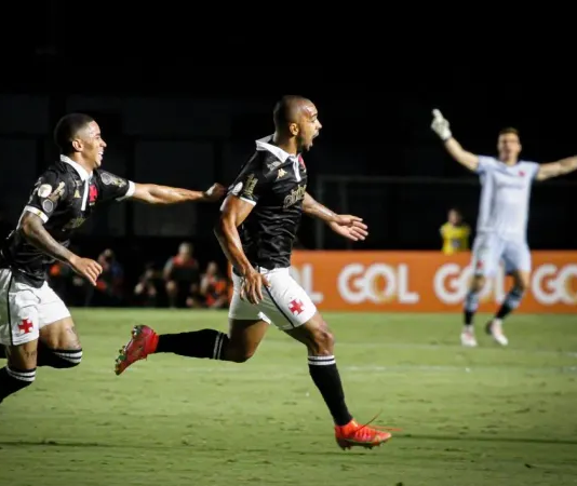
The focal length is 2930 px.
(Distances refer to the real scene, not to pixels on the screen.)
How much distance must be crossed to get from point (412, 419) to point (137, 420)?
210cm

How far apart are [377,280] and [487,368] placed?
2128 centimetres

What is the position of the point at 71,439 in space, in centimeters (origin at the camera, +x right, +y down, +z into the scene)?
(-145, 131, 1958)

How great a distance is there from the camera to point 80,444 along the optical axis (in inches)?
750

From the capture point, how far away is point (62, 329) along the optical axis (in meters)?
18.8

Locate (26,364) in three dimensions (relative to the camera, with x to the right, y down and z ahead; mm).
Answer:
(-1629, 756, 18198)

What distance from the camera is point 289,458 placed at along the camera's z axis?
1796cm

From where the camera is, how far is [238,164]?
67.2m

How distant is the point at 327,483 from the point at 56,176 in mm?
3162

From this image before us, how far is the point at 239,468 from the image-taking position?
17.1 metres

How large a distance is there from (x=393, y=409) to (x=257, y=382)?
14.1ft

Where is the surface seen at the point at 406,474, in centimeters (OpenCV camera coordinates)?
(68, 133, 1678)

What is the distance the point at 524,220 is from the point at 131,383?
1052 cm

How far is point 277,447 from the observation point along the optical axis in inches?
747

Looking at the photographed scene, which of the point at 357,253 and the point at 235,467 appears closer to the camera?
the point at 235,467

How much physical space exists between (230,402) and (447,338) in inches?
603

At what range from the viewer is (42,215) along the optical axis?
17.7 metres

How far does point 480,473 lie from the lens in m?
16.9

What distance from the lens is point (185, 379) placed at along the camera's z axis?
2818 centimetres

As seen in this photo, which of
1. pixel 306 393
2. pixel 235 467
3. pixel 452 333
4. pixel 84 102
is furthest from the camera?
pixel 84 102

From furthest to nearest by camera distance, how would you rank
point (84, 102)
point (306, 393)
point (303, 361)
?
1. point (84, 102)
2. point (303, 361)
3. point (306, 393)

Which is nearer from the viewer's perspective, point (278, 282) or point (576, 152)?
point (278, 282)

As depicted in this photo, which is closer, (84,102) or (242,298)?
(242,298)
